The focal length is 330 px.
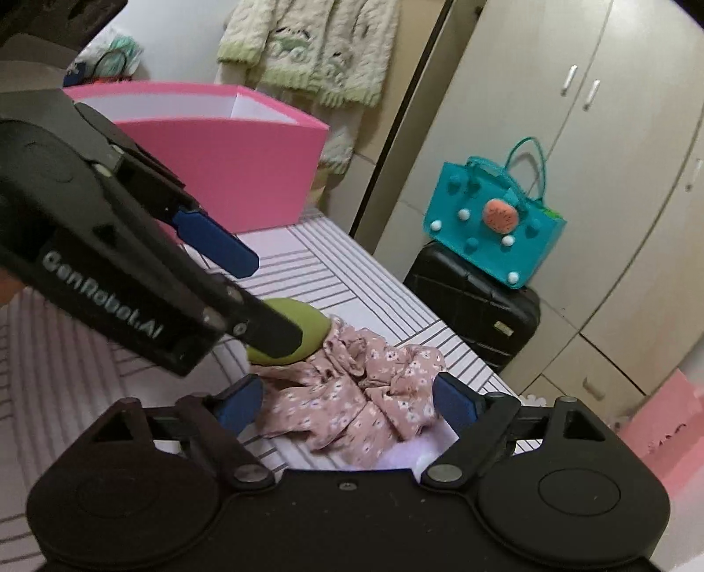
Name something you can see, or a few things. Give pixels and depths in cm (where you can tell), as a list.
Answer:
- floral cloth [352, 395]: 15.9 cm
- green toy [308, 325]

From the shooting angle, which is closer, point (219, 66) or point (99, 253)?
point (99, 253)

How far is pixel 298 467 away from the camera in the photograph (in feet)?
0.491

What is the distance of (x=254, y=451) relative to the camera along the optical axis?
147 mm

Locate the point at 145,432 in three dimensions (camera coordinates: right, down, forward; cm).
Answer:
(-5.2, 3.2, 6.8)

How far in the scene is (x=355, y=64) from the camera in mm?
830

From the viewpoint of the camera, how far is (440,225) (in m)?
0.745

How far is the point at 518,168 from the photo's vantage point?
72.6cm

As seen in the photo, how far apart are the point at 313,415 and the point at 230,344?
76 mm

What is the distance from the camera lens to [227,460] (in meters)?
0.064

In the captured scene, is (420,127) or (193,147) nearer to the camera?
(193,147)

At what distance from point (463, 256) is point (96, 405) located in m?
0.748

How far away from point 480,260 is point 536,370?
1.445ft

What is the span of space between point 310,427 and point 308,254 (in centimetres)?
18.4

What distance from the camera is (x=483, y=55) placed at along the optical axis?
2.128ft

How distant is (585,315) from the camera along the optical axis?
733 millimetres

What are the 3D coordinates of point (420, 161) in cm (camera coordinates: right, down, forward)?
(21.7, -42.5, 88.9)

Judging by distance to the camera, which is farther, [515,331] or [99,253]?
[515,331]
